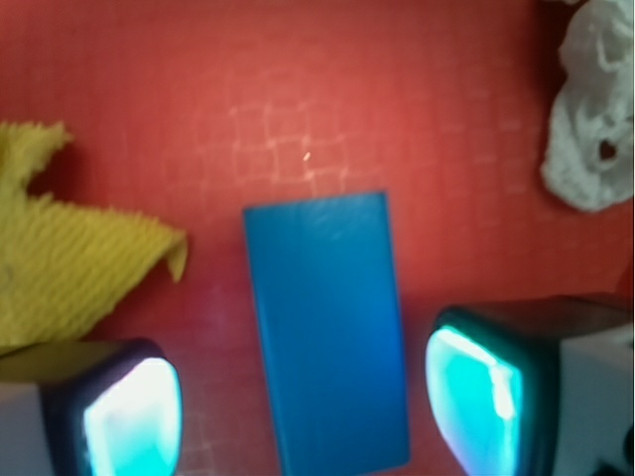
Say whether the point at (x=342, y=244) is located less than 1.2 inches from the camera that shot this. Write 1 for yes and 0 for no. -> 0
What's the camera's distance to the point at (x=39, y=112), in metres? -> 0.070 metres.
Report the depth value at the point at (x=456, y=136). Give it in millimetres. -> 78 millimetres.
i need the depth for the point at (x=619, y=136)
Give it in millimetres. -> 69 millimetres.
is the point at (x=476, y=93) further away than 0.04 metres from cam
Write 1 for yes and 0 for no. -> 1
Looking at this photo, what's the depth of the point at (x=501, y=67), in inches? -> 3.1 inches.
